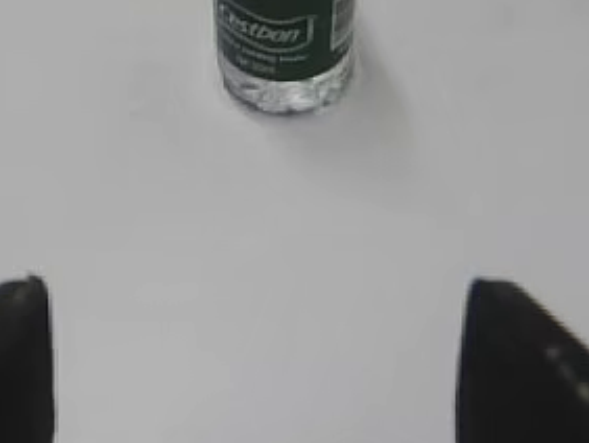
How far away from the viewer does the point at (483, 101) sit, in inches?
Depth: 17.1 inches.
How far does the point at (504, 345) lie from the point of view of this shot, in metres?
I'd say 0.105 metres.
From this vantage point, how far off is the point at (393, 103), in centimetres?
The camera is 43.3 centimetres from the point at (393, 103).
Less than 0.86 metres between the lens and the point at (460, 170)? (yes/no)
yes
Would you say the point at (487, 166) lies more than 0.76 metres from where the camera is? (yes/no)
no
